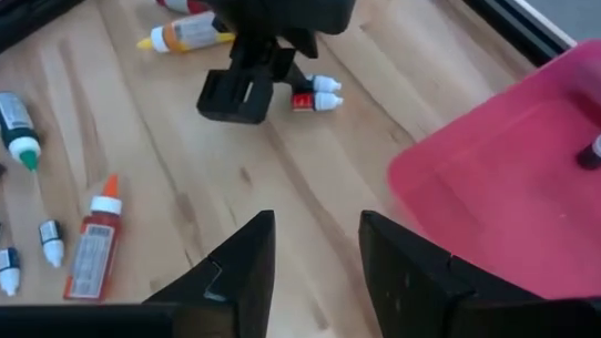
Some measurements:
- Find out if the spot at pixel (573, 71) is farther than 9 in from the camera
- yes
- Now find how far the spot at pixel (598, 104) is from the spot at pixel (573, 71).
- roughly 1.5 in
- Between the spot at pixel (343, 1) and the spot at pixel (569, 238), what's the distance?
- roughly 9.5 in
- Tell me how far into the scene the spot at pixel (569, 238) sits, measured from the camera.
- roughly 10.8 in
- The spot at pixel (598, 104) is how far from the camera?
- roughly 11.4 in
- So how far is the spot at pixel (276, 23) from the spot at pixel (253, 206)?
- roughly 6.4 in
